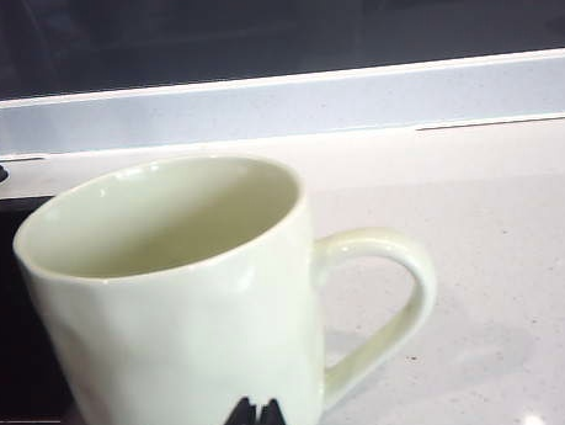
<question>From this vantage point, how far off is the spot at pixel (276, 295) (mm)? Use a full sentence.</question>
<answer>The spot at pixel (276, 295) lies at roughly 157 millimetres from the camera.</answer>
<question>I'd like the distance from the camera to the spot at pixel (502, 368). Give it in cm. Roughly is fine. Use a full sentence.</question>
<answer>The spot at pixel (502, 368) appears at a camera distance of 22 centimetres.</answer>
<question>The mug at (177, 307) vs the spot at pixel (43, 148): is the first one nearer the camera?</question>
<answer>Yes.</answer>
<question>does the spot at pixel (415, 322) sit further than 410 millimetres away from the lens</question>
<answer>No.</answer>
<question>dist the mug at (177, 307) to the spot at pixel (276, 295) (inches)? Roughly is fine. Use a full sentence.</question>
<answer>Measured in 3D, the distance from the mug at (177, 307) to the spot at pixel (276, 295) is 1 inch.</answer>
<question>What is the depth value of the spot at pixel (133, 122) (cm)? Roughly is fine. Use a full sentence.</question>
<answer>The z-distance from the camera to the spot at pixel (133, 122) is 52 centimetres.</answer>
